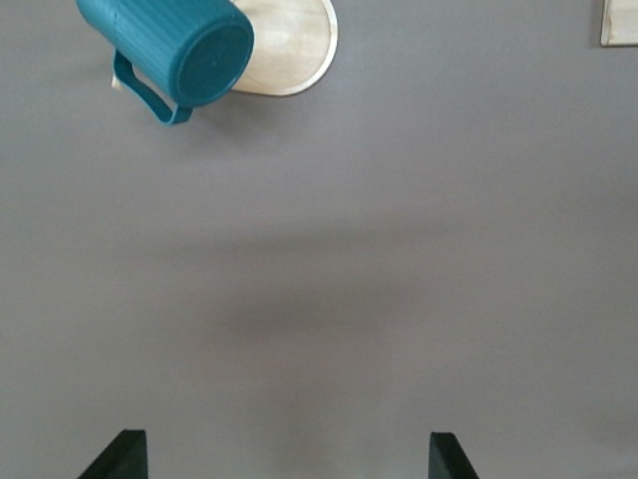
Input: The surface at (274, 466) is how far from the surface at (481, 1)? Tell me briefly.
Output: Around 67.5cm, point to point.
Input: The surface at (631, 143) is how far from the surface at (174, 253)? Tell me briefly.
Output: Around 59.5cm, point to point.
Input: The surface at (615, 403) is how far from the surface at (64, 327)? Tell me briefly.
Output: Around 78.8cm, point to point.
